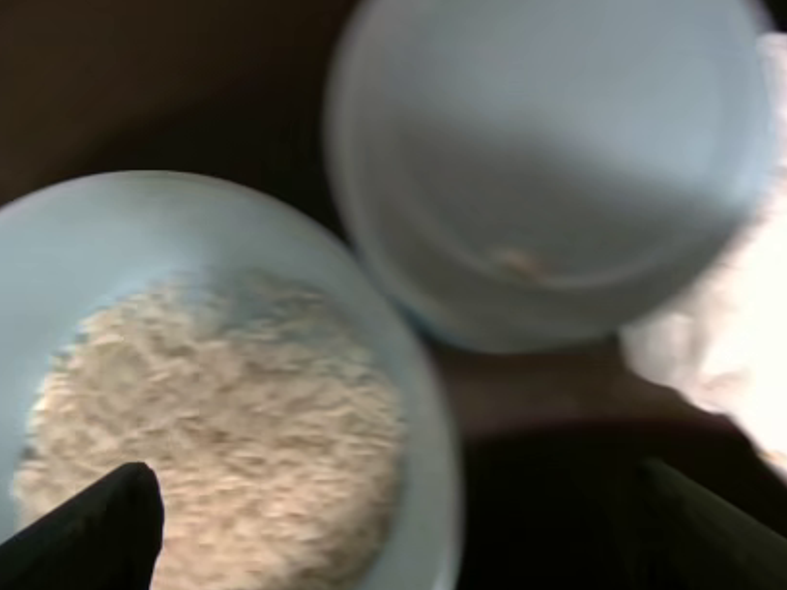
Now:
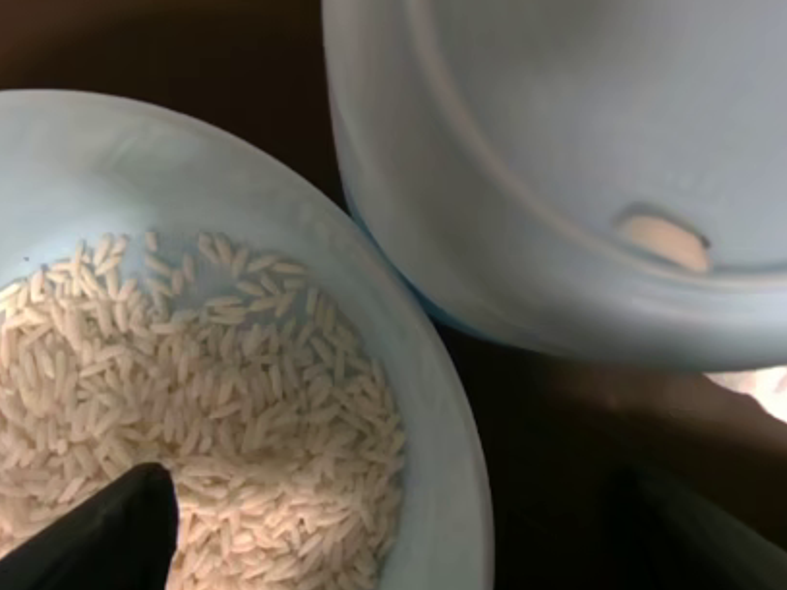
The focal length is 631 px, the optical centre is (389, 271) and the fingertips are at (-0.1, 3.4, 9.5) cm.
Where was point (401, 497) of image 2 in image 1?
[401, 475]
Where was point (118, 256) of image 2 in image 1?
[180, 288]
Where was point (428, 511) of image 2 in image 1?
[420, 489]
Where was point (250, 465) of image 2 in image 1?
[283, 448]
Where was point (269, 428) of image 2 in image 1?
[298, 420]
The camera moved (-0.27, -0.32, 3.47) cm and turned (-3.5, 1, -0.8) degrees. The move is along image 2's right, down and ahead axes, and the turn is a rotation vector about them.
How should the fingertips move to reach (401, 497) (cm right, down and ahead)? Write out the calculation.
Match in image 1: (401, 475)
Lens distortion: small
With the camera's turn undone = (401, 475) rotated by (3.5, -1, 0.8) degrees = (387, 433)
Disparity in y = 433 − 497 = -64 px
Pixels from centre = 433 − 271 = 162 px
Depth = (focal length × move down − pixels from centre × move ahead) / disparity = (631 × (-0.32) − 162 × 3.47) / (-64) = (-201.92 − 562.14) / (-64) = -764.06 / (-64) = 11.9 cm
Right of the camera = (x − centre x) × depth / focal length = (401 − 389) × 11.9 / 631 = 0.2 cm
Down from the camera = (y − centre y) × depth / focal length = (497 − 271) × 11.9 / 631 = 4.3 cm
Offset = (right, down, depth) − fingertips = (0.2, 4.3, 11.9) − (-0.1, 3.4, 9.5) = (0.3, 0.9, 2.4) cm
Between the fingers? no
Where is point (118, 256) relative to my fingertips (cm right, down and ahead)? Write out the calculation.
Match in image 1: (180, 288)
Lens distortion: small
With the camera's turn undone = (180, 288) rotated by (3.5, -1, 0.8) degrees = (168, 246)
Disparity in x = 168 − 118 = 50 px
Pixels from centre = 168 − 389 = -221 px
Depth = (focal length × move right − pixels from centre × move ahead) / disparity = (631 × (-0.27) − (-221) × 3.47) / 50 = (-170.37 − (-766.87)) / 50 = 596.5 / 50 = 11.9 cm
Right of the camera = (x − centre x) × depth / focal length = (118 − 389) × 11.9 / 631 = -5.1 cm
Down from the camera = (y − centre y) × depth / focal length = (256 − 271) × 11.9 / 631 = -0.3 cm
Offset = (right, down, depth) − fingertips = (-5.1, -0.3, 11.9) − (-0.1, 3.4, 9.5) = (-5.0, -3.7, 2.4) cm
Between the fingers? no
